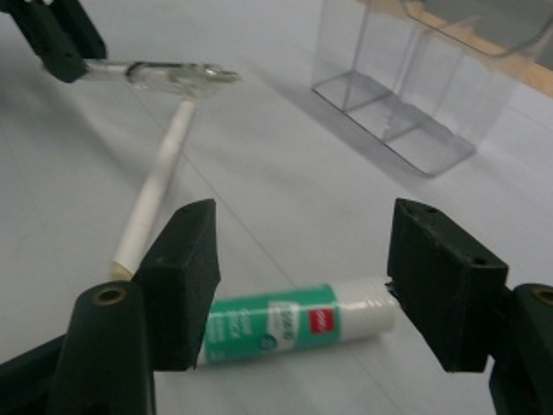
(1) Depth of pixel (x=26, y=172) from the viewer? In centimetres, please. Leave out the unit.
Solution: 22.9
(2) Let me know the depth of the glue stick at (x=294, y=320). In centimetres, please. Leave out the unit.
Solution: 15.3
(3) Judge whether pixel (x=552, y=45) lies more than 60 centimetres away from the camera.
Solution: yes
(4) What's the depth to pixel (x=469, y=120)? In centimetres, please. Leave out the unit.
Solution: 21.6
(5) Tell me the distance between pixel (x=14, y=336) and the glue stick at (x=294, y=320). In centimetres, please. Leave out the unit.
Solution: 12.5
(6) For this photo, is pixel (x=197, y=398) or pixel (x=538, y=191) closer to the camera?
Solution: pixel (x=197, y=398)
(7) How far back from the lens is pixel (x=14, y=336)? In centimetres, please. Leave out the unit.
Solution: 16.5
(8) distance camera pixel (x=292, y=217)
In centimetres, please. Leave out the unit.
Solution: 22.0
